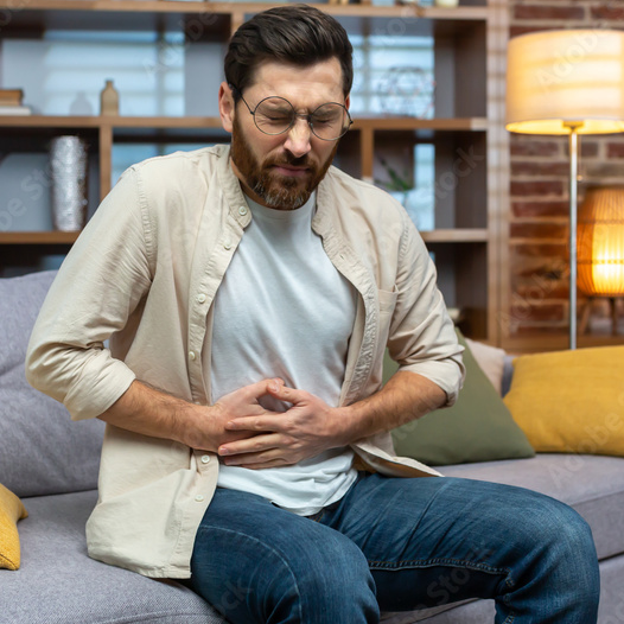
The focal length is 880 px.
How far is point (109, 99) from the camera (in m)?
3.045
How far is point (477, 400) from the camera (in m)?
1.977
